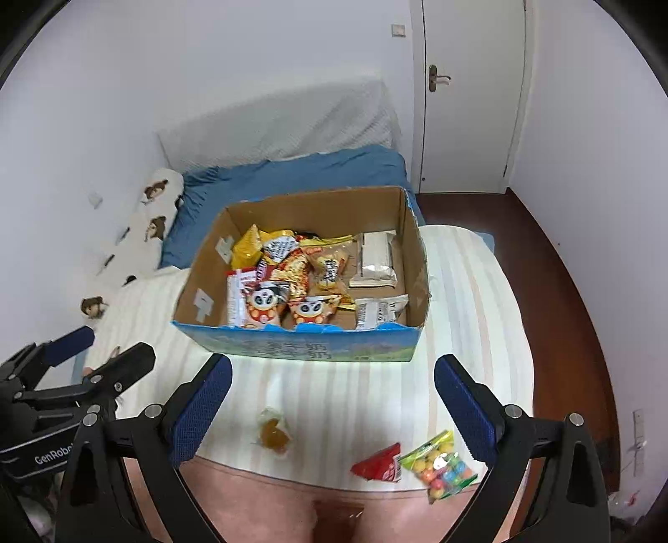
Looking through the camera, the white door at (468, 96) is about 116.2 centimeters away.
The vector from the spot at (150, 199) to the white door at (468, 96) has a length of 203.7 centimeters.
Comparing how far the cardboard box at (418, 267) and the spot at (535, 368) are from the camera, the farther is the spot at (535, 368).
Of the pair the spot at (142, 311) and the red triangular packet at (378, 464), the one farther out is the spot at (142, 311).
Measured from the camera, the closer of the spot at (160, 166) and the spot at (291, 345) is the spot at (291, 345).
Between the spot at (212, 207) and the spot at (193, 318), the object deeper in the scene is the spot at (212, 207).
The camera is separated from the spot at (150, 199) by 113.7 centimeters.
